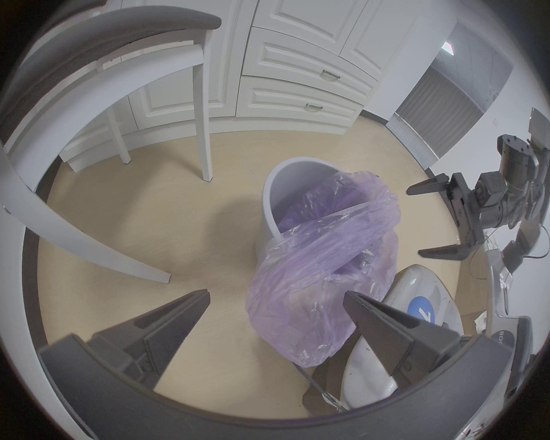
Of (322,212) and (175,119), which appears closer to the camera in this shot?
(322,212)

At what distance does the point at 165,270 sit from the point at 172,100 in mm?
564

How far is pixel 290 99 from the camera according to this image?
56.3 centimetres

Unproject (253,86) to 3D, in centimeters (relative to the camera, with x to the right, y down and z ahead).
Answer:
(-8.6, -52.3, 45.2)

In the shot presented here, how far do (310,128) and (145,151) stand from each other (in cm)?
85.8

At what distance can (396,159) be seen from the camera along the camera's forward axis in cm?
112.8

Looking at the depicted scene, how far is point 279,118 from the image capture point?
0.653m

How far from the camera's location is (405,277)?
8.80 inches

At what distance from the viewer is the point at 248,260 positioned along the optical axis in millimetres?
392

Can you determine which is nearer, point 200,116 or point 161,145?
point 200,116

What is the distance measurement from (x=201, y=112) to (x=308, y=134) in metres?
0.689

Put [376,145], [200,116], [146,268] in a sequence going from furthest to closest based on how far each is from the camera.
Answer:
[376,145]
[200,116]
[146,268]

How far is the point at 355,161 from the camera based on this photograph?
31.48 inches

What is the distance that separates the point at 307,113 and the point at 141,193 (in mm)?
827

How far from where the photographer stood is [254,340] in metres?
0.288

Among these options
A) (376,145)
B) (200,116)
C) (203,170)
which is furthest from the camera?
(376,145)

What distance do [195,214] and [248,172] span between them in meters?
0.244

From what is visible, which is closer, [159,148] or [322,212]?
[322,212]

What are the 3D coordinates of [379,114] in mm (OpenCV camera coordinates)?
(1458, -1482, 1524)

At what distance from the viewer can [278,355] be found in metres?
0.280

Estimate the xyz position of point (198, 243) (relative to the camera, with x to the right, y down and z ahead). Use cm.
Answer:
(-20.9, 6.4, 37.5)

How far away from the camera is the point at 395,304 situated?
0.598 ft

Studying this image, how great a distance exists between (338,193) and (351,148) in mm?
840
